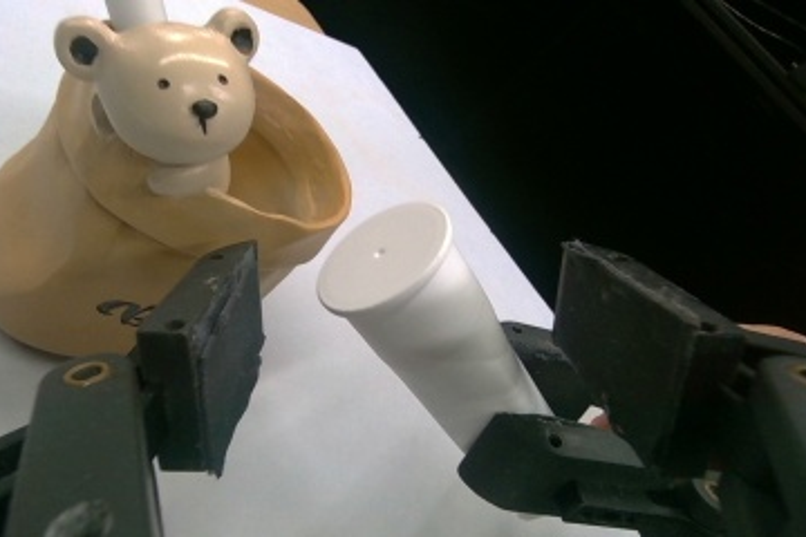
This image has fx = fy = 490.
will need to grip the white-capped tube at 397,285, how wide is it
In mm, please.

24

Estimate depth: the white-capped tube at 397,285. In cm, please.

8.2

